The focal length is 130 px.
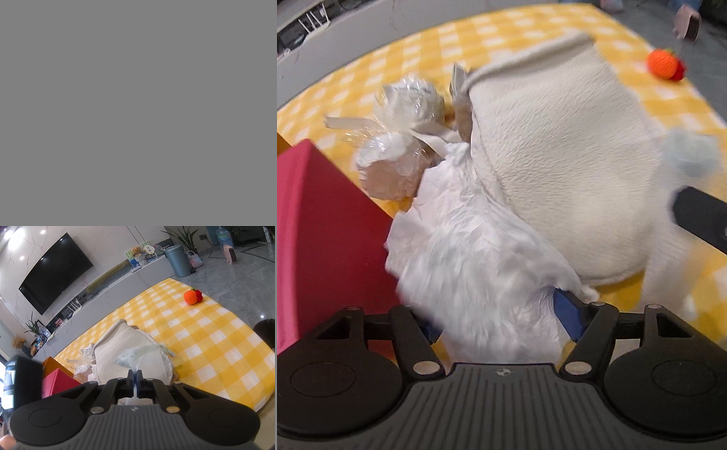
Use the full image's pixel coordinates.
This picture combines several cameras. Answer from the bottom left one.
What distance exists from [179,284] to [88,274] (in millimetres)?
1545

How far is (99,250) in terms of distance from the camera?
132.6 cm

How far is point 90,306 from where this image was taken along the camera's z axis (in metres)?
1.57

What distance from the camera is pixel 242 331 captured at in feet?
0.57

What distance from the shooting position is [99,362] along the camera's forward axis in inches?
8.59

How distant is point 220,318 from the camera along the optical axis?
8.81 inches

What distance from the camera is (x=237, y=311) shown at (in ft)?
1.99

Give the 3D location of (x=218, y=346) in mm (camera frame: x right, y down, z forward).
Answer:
(145, 7, 192)

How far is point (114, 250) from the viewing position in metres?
1.36

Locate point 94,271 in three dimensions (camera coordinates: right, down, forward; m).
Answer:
(-0.564, -0.967, 1.492)

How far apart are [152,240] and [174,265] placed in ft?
1.78

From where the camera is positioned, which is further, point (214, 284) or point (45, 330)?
point (45, 330)

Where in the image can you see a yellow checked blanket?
(197, 336)

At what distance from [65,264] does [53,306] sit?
71.5 cm

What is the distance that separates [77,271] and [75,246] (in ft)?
1.17

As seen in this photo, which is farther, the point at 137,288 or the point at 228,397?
the point at 137,288

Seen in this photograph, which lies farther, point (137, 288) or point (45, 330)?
point (45, 330)

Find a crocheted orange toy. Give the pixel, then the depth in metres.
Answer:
(191, 295), 0.287 metres

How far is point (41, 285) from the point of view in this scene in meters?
1.35

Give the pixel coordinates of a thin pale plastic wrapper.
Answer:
(137, 355)
